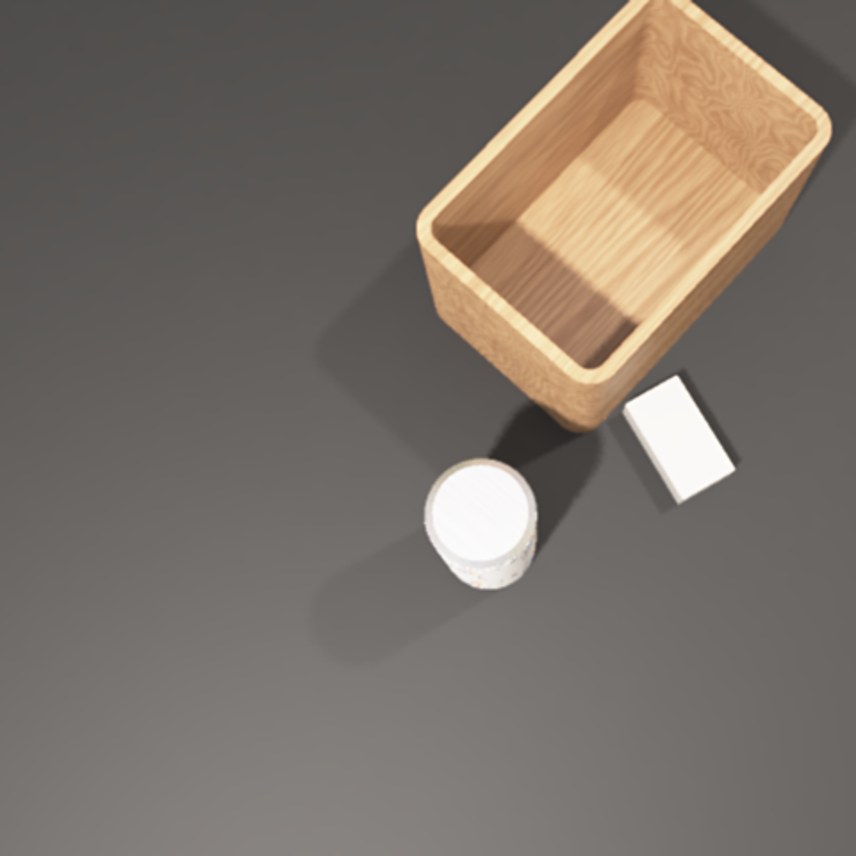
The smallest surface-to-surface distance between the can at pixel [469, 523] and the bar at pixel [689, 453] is 3.2 in.
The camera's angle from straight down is 13°.
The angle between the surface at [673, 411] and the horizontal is 0°.
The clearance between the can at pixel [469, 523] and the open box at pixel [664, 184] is 2.2 in.
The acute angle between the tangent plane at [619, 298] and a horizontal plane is 0°.
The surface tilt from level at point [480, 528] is 0°.
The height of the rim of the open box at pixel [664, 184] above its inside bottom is 4.6 in.
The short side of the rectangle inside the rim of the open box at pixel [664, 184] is 4.5 in.
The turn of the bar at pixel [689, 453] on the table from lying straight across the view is 61°.
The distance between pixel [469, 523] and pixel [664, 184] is 11.1 in.
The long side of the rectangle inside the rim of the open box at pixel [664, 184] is 7.1 in.
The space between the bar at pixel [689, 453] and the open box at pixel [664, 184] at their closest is 0.2 in.
